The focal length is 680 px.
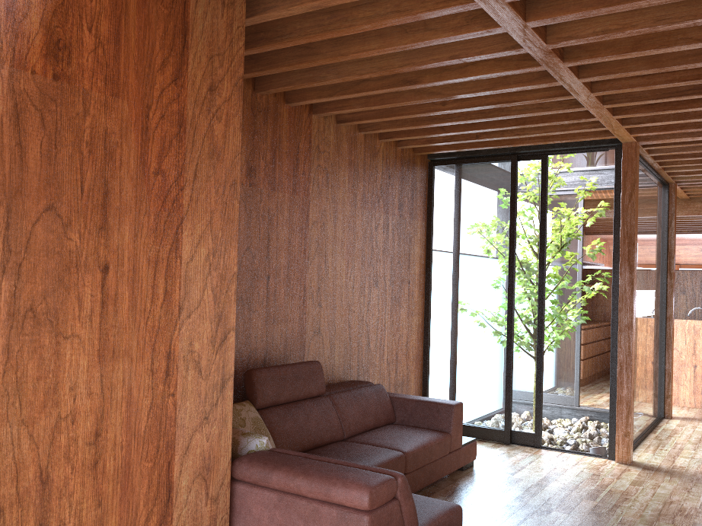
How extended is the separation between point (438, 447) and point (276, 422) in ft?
3.60

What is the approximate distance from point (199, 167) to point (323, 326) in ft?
7.41

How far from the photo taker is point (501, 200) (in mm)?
5369

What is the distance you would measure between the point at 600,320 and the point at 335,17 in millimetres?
8370

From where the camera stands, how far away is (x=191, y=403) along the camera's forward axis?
2.30 m

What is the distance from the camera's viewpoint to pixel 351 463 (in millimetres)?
2519

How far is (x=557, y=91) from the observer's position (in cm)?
375

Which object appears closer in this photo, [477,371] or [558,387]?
[477,371]

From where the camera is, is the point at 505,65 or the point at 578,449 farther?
the point at 578,449

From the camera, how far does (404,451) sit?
376cm

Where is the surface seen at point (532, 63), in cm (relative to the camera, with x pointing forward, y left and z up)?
(326, -88, 96)

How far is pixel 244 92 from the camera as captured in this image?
3768 mm

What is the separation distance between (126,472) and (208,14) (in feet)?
5.07

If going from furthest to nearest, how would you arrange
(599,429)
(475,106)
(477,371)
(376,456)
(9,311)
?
(599,429), (477,371), (475,106), (376,456), (9,311)

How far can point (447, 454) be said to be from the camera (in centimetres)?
419

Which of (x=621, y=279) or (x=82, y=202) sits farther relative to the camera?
(x=621, y=279)

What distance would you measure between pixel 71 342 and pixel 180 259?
475 mm

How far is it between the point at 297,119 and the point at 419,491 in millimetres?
2367

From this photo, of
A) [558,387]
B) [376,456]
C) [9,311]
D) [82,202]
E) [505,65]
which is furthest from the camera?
[558,387]

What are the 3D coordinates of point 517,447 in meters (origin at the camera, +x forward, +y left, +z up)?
(5.15, -1.28, -1.42)

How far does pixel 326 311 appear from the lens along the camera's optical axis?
445 centimetres

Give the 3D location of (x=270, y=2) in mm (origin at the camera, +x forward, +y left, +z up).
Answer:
(2701, 319, 1036)

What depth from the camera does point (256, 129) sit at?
386 cm
